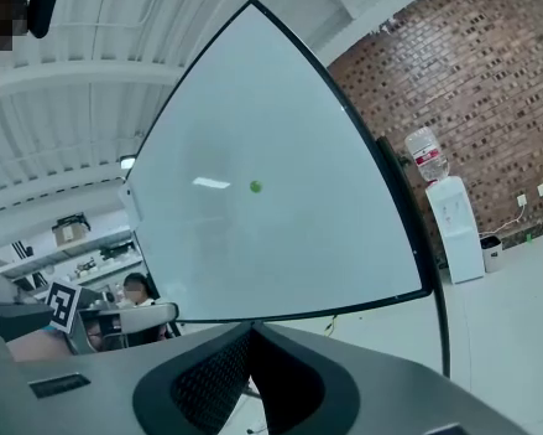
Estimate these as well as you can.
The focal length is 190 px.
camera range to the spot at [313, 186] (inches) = 18.3
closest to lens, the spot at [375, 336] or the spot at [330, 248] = spot at [330, 248]
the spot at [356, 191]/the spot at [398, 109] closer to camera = spot at [356, 191]
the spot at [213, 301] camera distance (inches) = 29.4
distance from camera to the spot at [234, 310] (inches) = 27.0
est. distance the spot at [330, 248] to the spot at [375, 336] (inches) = 58.3
